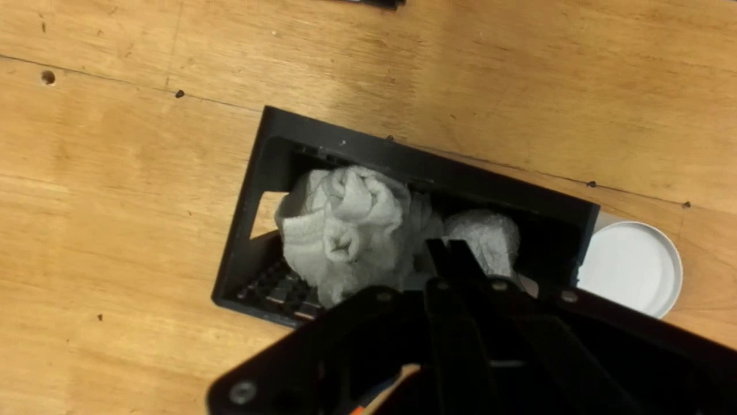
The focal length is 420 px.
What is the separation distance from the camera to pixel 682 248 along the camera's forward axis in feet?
0.972

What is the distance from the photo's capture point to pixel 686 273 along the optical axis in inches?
11.69

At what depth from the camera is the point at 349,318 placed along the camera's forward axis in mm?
109

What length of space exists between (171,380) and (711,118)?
1.368 ft

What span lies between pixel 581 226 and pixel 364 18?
0.206m

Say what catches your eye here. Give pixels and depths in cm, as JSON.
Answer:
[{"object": "white towel", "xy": [351, 236], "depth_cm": 19.3}]

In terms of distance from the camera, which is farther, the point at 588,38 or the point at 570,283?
the point at 588,38

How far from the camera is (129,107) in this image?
0.290 meters

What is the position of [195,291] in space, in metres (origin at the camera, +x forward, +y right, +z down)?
(0.294, -0.121, 0.057)

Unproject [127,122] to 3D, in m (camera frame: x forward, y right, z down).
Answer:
(0.290, -0.166, -0.060)

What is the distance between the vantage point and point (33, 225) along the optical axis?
0.291 meters

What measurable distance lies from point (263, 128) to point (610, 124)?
0.249m

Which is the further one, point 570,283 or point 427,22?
point 427,22

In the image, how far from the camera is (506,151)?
0.293 m

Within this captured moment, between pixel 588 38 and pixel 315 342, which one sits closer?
pixel 315 342

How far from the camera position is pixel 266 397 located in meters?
0.083

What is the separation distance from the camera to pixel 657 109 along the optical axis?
0.293 m

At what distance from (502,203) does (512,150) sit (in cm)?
14.3
